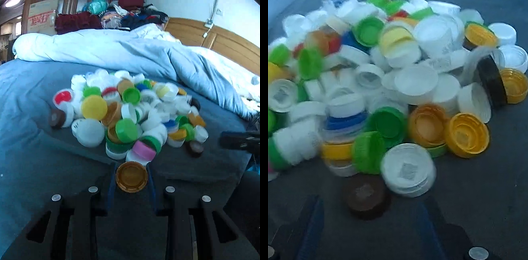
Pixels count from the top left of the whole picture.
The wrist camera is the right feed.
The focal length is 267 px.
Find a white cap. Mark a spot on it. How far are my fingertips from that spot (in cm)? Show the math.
Where the fingertips would meet: at (369, 205), depth ≈ 12.9 cm
White cap: at (408, 169), depth ≈ 16.1 cm
Forward = object depth − fingertip depth = 16.1 − 12.9 = 3.2 cm
Right of the fingertips ≈ 2.5 cm
Down from the fingertips ≈ -1.4 cm
Distance = √(forward² + right² + down²) = √(3.2² + 2.5² + (-1.4)²) = 4.3 cm
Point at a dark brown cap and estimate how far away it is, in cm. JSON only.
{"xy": [365, 196], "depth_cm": 16.9}
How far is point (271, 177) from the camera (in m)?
0.21
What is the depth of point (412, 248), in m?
0.15
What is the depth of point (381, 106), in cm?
19.6
